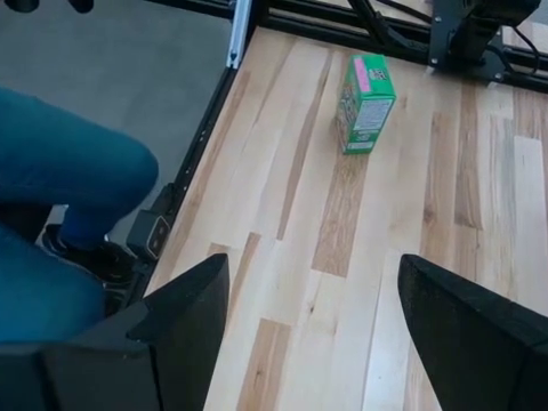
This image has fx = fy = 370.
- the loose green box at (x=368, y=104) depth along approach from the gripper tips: 37.0cm
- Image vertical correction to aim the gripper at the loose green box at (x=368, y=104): Up
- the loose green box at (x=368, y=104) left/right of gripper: Right
